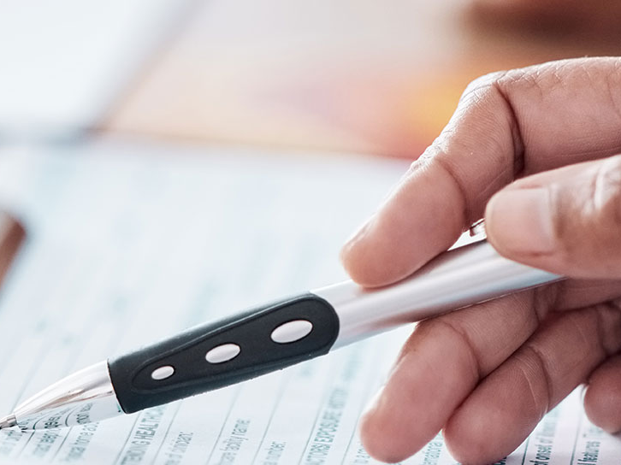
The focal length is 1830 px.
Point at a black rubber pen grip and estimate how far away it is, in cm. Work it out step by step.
Position in the image: (225, 352)
Edge pixels: (115, 388), (337, 315)
Apparent span = sqrt((337 - 115)^2 + (388 - 315)^2) = 234 px
Physical span: about 3.9 cm
Distance from the camera = focal length * physical span / apparent span = 1830 * 3.9 / 234 = 30.5 cm
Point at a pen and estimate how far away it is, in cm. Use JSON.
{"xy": [275, 333], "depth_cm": 30.3}
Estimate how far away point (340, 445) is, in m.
0.310
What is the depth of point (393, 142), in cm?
43.4
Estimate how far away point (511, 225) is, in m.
0.296
